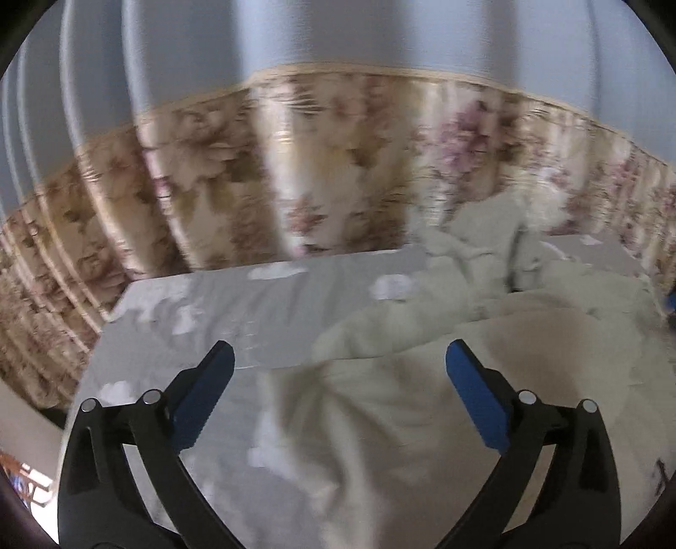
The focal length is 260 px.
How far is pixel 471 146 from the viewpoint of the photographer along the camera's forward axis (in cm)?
31.4

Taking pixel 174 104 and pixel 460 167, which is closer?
pixel 174 104

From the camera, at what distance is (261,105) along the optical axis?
24.4cm

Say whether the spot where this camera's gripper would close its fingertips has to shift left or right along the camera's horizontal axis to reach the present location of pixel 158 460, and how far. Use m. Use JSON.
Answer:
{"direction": "left", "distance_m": 0.043}

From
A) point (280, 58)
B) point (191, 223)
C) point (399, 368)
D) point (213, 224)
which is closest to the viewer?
point (399, 368)

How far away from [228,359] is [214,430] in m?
0.148

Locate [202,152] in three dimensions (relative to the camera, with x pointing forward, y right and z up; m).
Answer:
(0.310, -0.194, 0.170)

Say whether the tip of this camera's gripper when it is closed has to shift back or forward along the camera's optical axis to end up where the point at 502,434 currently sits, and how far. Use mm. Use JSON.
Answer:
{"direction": "back", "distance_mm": 75}

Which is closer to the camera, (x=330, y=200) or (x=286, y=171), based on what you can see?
(x=286, y=171)

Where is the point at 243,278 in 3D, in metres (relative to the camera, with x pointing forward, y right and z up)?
(0.339, -0.127, -0.010)

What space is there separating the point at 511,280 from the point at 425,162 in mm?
238

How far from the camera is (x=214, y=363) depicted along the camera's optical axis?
0.088 metres

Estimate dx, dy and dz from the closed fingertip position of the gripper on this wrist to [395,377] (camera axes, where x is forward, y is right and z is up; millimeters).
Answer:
(44, 42, -42)

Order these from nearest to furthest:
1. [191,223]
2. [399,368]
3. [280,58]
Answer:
[399,368] < [280,58] < [191,223]

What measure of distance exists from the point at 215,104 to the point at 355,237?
0.979 ft

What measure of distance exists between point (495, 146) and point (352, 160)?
234 mm

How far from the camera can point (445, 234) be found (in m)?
0.314

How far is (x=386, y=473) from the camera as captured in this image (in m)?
0.122

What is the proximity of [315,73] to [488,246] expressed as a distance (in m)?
0.269

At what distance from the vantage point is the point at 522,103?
0.307m

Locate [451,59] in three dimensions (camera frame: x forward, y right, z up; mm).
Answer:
(244, 156, 290)

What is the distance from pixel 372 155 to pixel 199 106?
0.870 feet

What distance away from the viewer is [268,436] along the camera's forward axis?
181 millimetres

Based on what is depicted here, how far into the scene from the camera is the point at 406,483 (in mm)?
115

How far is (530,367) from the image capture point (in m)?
0.147

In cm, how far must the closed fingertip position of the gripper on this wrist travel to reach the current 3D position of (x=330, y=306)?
15.7

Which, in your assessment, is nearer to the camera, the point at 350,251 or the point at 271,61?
the point at 271,61
